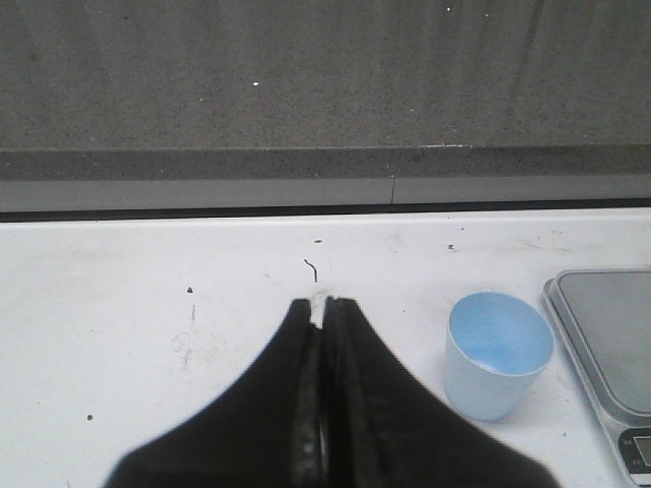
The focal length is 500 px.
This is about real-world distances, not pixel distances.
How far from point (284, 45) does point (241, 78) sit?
0.400ft

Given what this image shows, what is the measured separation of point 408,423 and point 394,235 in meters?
0.501

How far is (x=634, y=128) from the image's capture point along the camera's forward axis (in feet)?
1.829

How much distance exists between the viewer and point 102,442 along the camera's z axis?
0.386 m

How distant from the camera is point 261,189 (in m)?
0.569

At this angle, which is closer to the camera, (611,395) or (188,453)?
(188,453)

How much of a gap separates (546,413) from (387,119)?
1.106 ft

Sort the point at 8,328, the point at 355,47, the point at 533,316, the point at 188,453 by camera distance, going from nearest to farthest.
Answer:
the point at 188,453 → the point at 533,316 → the point at 8,328 → the point at 355,47

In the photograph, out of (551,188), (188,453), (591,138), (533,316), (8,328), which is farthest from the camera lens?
(551,188)

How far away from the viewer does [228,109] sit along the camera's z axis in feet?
1.925

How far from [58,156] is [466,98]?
0.466 meters

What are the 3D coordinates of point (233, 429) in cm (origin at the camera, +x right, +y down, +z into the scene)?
(-1.2, 2.7, 6.6)

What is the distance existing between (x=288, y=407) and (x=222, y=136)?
497mm

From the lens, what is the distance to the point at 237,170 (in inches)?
21.45

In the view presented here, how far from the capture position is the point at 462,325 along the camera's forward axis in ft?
1.340

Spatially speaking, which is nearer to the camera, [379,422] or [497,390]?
[379,422]

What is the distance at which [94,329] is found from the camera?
0.466 m

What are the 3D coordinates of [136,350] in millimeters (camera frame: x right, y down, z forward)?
(-169, 115, 449)

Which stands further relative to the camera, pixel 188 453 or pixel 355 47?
pixel 355 47

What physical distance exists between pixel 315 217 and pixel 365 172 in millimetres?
84

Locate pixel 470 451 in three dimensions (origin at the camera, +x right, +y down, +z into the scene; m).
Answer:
(0.018, 0.029, 0.062)

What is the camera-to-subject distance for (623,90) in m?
0.627

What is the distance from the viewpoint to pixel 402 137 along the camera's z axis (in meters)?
0.543
